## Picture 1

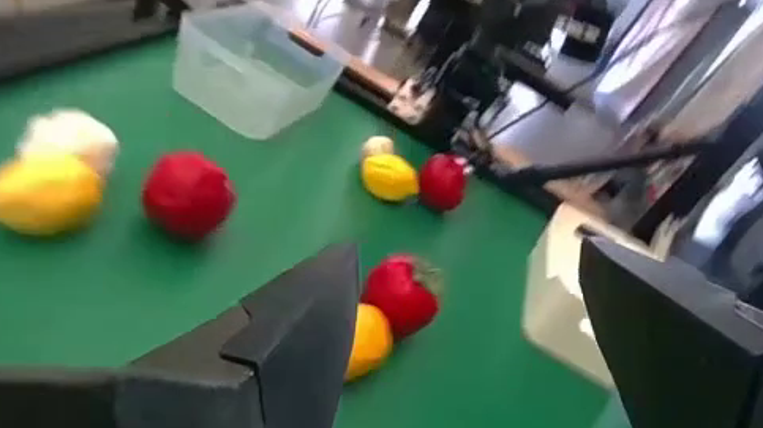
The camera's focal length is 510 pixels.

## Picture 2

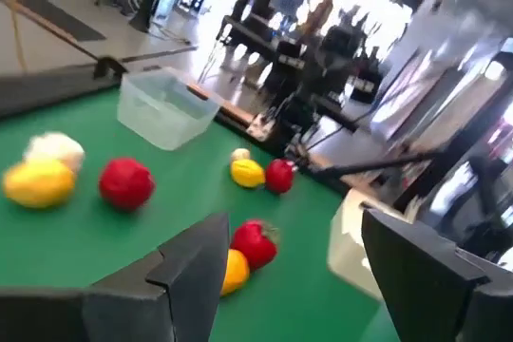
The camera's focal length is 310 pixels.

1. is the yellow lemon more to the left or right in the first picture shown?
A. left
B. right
A
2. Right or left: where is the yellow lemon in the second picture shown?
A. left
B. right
A
